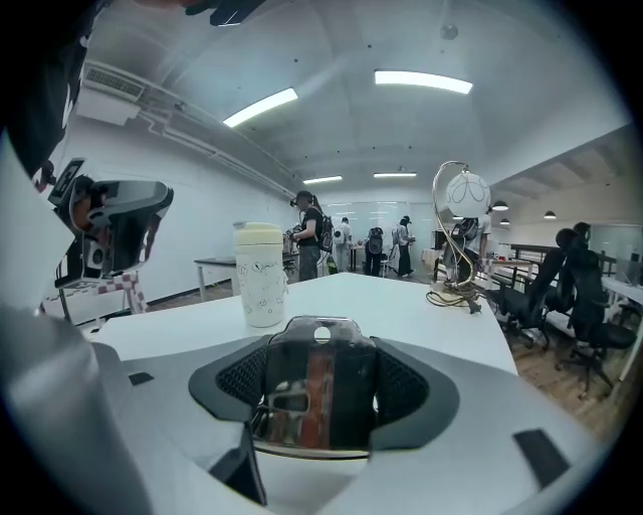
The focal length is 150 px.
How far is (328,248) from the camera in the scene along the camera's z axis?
167.4cm

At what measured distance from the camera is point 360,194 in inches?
193.89

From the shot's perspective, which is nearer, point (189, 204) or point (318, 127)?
point (189, 204)

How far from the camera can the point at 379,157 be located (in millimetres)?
3772

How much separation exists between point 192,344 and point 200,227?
10.968ft

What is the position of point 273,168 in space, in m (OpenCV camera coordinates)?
(-1.537, -2.892, 4.167)

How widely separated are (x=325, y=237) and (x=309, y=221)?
24.4 centimetres

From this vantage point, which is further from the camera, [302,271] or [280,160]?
[280,160]

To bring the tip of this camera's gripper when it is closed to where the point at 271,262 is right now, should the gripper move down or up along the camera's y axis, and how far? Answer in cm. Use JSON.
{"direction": "up", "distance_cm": 5.1}

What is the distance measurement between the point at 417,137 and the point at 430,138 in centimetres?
34.0

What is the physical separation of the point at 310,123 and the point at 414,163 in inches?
136.02

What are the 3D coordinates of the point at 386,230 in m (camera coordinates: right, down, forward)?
(2.171, -1.018, 4.863)

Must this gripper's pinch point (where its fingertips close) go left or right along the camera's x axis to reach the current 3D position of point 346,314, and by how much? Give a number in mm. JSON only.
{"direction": "right", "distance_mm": 59}

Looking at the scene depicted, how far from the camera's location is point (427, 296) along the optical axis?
388mm

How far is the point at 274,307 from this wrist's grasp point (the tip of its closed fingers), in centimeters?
18.3

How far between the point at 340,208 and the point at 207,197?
403.2cm

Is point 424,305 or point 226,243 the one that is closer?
point 424,305

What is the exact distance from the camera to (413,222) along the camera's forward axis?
4.578 m

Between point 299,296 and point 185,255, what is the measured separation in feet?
10.214

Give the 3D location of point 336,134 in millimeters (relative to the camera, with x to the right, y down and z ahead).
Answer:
(328, -3115, 3061)

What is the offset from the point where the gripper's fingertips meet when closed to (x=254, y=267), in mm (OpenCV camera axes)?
(-108, -42, 134)

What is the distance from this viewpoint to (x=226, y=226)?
10.184 ft

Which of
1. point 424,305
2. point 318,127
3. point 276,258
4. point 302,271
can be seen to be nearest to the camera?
point 276,258

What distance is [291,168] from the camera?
450.3 cm

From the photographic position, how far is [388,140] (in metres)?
3.110

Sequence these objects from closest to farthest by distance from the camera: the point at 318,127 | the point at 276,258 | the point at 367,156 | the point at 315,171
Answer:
the point at 276,258 < the point at 318,127 < the point at 367,156 < the point at 315,171

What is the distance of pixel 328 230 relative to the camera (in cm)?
167.4
